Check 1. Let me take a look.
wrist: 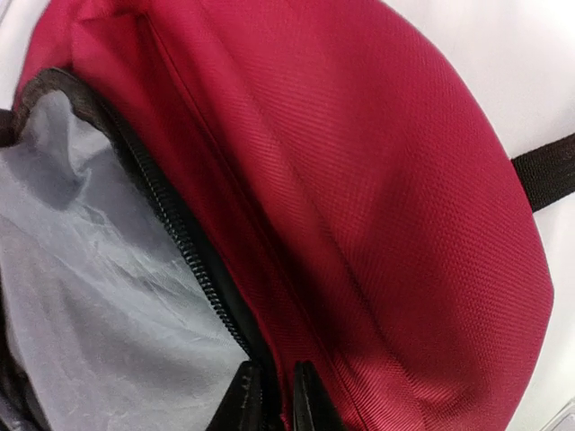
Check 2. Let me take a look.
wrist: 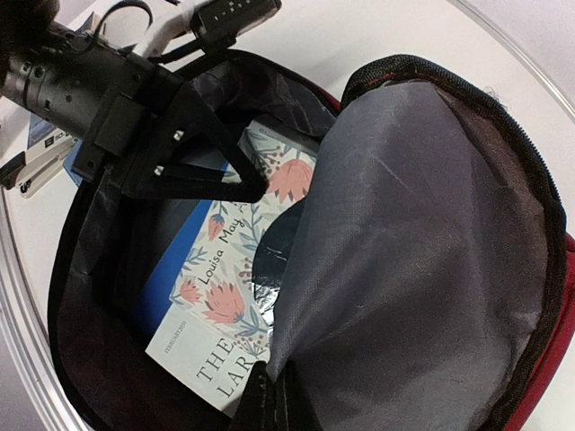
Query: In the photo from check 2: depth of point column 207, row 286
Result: 20.9 centimetres
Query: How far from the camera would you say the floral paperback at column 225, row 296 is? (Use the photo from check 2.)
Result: 20.6 centimetres
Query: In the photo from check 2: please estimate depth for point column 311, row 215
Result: 11.5 centimetres
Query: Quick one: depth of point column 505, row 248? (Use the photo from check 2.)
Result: 13.3 centimetres
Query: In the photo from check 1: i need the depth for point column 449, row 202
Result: 6.2 centimetres
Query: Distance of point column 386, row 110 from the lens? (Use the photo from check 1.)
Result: 6.4 centimetres
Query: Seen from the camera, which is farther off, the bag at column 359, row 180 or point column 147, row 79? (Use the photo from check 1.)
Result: point column 147, row 79
